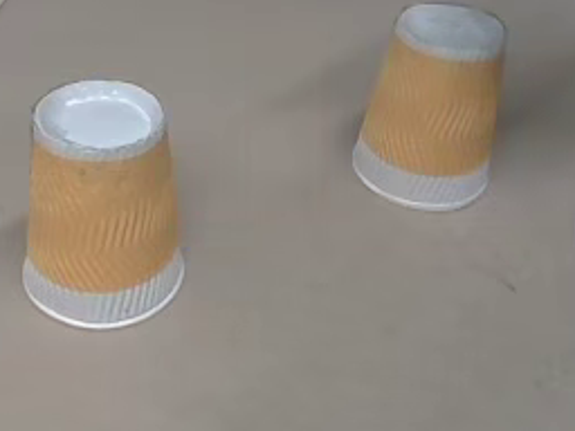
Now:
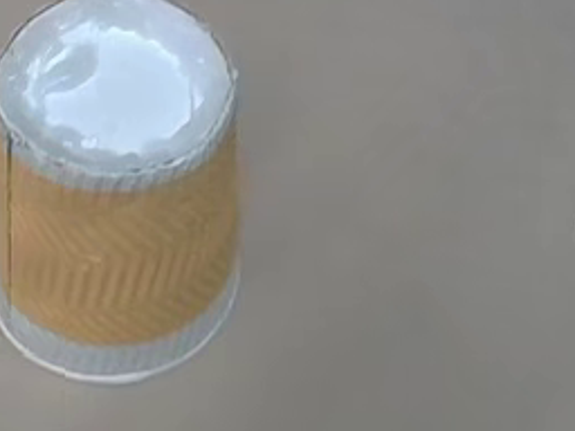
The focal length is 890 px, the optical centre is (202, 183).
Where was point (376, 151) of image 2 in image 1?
out of view
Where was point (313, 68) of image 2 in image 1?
out of view
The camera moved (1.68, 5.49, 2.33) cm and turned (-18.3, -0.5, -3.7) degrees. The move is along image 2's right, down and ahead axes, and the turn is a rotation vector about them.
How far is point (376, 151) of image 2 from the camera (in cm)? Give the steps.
In image 1: out of view, so can't triangulate
Estimated depth ≈ 28.2 cm
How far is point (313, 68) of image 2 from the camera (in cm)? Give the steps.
In image 1: out of view, so can't triangulate
Estimated depth ≈ 30.0 cm
